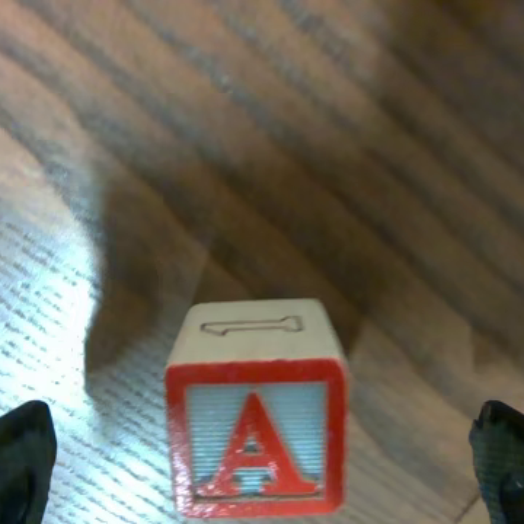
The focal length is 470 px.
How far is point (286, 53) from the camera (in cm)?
9.3
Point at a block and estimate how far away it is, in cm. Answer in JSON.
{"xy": [258, 363], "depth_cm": 7.5}
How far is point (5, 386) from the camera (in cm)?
10.9
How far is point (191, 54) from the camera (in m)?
0.093
